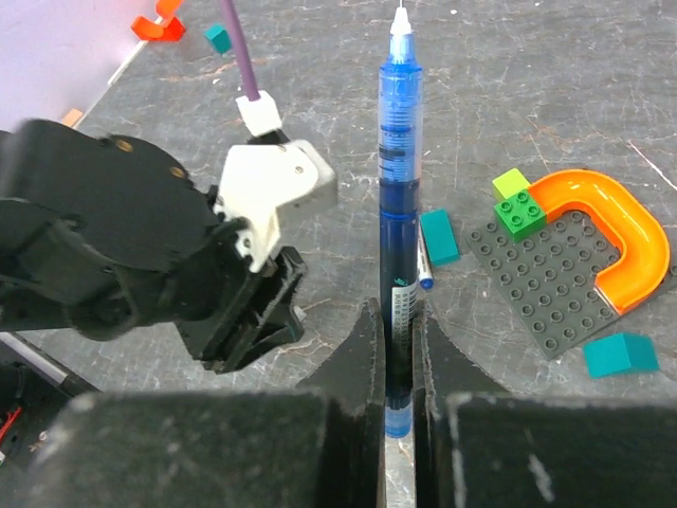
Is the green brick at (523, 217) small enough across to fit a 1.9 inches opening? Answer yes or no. Yes
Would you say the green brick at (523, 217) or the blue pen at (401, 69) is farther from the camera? The green brick
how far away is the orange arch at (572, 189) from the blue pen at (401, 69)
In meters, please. 0.320 meters
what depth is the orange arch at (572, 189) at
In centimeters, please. 37.9 centimeters
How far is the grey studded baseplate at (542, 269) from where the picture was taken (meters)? 0.373 meters
